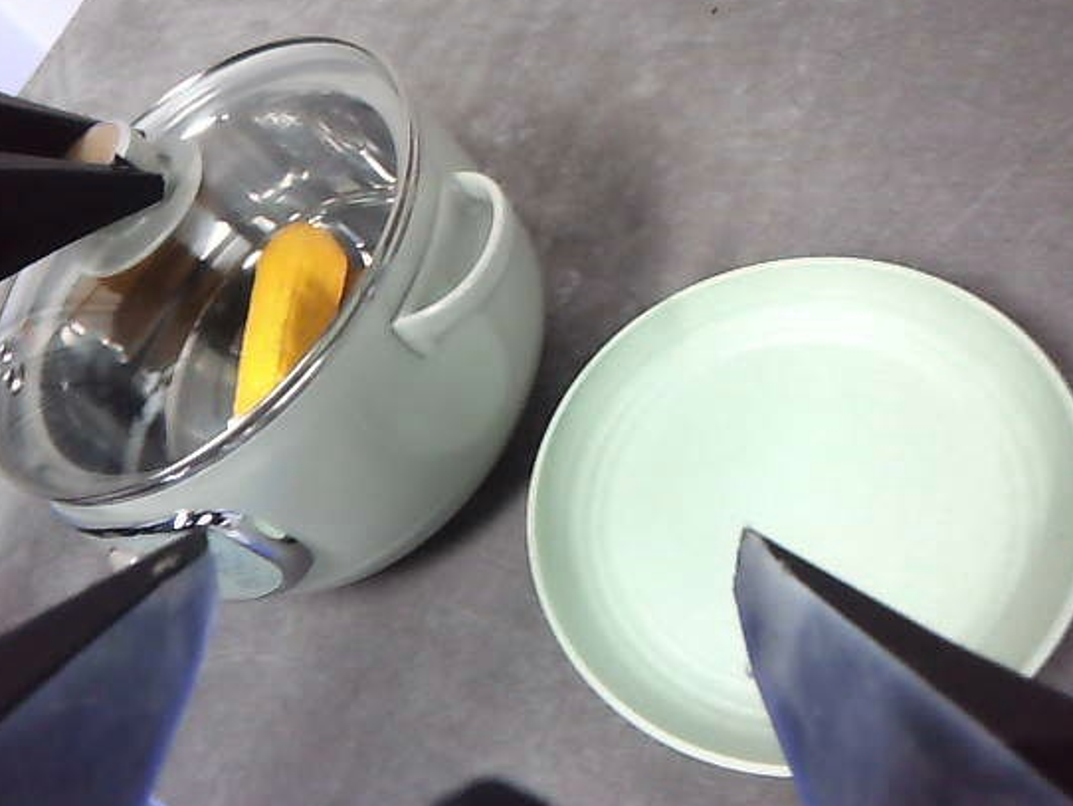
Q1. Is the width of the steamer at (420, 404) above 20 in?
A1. no

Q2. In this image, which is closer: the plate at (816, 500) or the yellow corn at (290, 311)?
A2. the plate

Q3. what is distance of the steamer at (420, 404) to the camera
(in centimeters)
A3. 36 cm

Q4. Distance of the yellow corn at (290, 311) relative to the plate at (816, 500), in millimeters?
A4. 249 mm

